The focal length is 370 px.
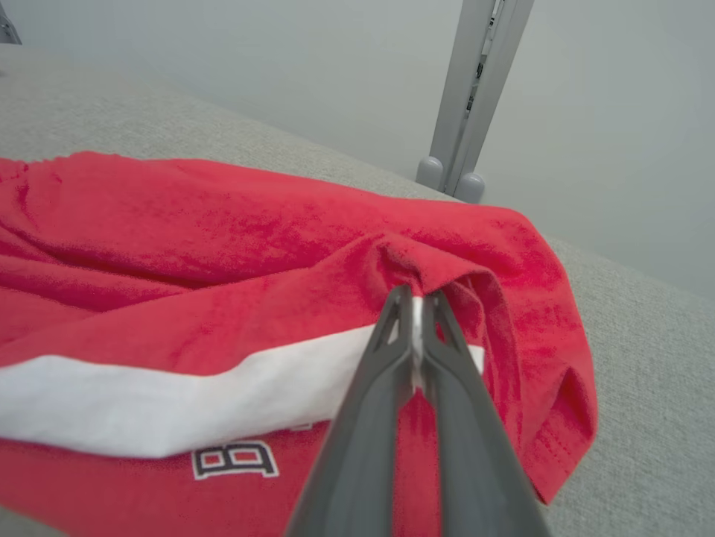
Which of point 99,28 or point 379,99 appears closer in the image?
point 379,99

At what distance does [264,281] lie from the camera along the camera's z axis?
5.57 inches

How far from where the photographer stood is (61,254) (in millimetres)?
147

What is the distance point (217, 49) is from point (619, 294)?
682 mm

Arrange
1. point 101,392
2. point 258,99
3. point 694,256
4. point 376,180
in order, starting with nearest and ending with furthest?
point 101,392 → point 376,180 → point 694,256 → point 258,99

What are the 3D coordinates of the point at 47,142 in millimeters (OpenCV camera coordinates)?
(-209, -85, 266)

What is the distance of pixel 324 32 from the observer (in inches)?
20.49

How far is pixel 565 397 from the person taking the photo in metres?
0.133

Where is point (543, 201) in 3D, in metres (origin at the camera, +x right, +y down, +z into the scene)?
(0.277, -0.100, 0.519)

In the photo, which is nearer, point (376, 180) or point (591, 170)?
point (376, 180)

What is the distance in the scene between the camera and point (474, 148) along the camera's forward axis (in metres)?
0.524

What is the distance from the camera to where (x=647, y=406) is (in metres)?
0.166

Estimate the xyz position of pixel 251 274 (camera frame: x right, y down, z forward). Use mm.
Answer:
(-40, 2, 148)

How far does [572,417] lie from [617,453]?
46mm

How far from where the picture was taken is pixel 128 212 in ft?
0.496

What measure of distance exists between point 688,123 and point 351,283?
49.2 centimetres

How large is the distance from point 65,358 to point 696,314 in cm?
33.4

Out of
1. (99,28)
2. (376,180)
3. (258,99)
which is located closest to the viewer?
(376,180)

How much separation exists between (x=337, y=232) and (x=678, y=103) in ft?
1.519

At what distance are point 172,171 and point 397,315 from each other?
120 millimetres

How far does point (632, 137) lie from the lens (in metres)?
0.410

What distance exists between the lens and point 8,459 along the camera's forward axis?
114 millimetres

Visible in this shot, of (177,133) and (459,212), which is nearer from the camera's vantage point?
(459,212)
